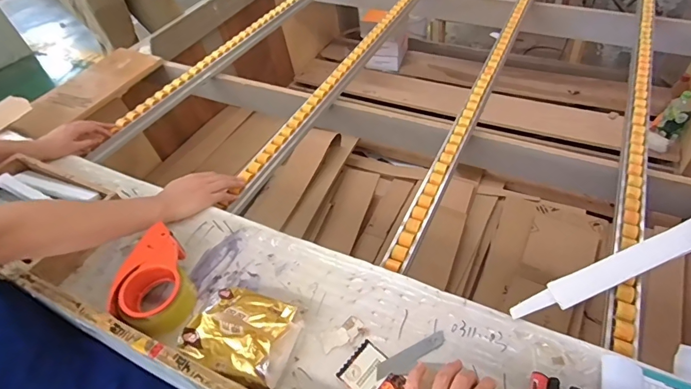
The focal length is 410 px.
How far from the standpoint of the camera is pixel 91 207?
677 mm

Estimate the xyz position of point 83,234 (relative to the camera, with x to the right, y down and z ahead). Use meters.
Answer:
(-0.387, 0.058, 0.658)

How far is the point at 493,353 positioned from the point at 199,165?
111.1 cm

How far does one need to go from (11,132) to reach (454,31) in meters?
2.432

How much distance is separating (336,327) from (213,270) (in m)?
0.231

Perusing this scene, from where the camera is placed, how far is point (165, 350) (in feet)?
1.813

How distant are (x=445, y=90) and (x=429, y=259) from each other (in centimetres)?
105.7

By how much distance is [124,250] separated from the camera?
0.750 metres

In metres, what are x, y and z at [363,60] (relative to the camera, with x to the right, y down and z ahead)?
(0.051, -0.371, 1.114)

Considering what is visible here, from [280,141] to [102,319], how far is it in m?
0.471

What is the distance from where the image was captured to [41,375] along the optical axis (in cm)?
70.2

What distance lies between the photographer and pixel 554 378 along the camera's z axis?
0.492 meters

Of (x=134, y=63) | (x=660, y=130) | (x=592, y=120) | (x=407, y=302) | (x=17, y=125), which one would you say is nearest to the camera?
(x=407, y=302)

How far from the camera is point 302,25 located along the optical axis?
77.79 inches

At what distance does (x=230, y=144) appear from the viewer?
54.80 inches

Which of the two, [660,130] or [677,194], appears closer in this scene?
[677,194]

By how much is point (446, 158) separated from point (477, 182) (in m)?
0.711

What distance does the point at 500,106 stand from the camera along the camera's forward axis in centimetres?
187.1

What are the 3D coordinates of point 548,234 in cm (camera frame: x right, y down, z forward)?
(66.3, 13.0, 128.3)

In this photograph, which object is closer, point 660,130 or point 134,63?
point 134,63

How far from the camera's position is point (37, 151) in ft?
2.990

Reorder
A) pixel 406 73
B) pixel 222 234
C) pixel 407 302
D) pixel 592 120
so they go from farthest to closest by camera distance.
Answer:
pixel 406 73
pixel 592 120
pixel 222 234
pixel 407 302

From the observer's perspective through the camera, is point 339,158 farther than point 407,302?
Yes
